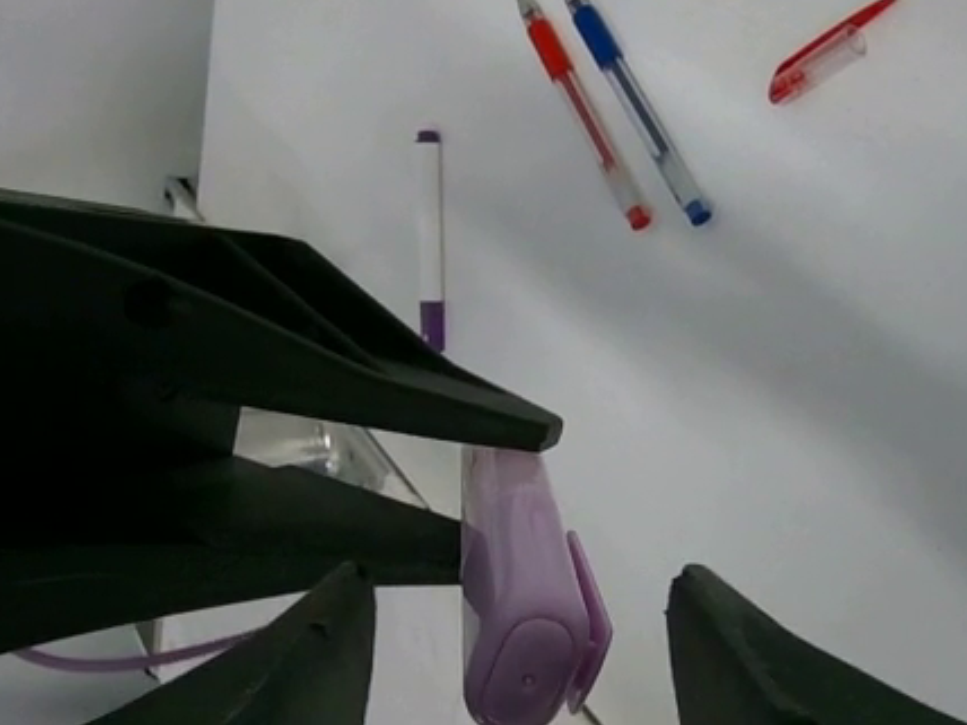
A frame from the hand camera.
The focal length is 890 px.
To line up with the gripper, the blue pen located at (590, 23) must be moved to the left in this image.
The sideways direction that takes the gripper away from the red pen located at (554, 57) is left.
